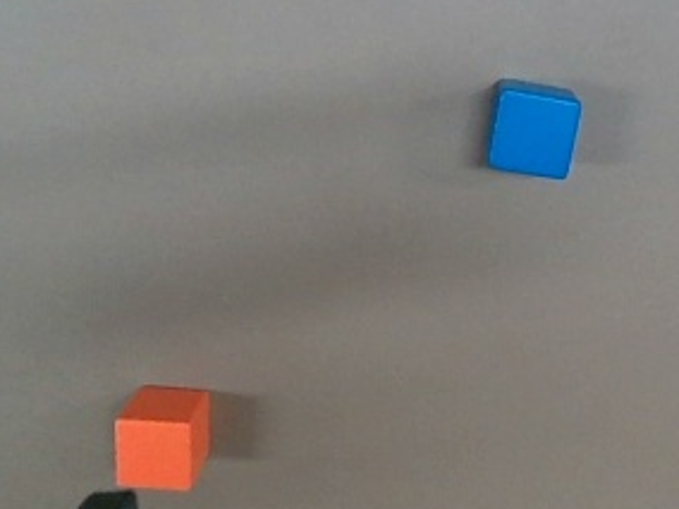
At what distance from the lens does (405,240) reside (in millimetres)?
628

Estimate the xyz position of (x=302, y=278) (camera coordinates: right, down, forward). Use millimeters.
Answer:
(-23, 15, 647)

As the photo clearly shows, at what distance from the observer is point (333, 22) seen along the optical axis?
58.9cm

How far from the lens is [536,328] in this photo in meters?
0.64

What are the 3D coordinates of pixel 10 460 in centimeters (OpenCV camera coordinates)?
(-23.4, 14.6, 72.4)

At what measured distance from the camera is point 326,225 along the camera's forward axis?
24.91 inches

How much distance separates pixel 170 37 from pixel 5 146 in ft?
0.45

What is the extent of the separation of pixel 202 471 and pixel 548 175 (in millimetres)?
339

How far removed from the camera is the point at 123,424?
25.42 inches

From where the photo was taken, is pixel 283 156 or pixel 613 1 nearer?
pixel 613 1

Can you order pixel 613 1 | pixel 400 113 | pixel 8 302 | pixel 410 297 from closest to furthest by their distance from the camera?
pixel 613 1, pixel 400 113, pixel 410 297, pixel 8 302

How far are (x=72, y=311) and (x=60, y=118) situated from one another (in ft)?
0.45

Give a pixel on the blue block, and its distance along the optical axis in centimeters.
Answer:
[534,127], 54.5 centimeters

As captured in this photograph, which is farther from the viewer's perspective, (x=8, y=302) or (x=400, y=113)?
(x=8, y=302)

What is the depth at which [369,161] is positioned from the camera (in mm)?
614

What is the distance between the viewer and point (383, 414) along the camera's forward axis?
2.204ft

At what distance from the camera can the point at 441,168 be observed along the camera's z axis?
609 millimetres

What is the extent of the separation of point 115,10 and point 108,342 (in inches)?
9.08
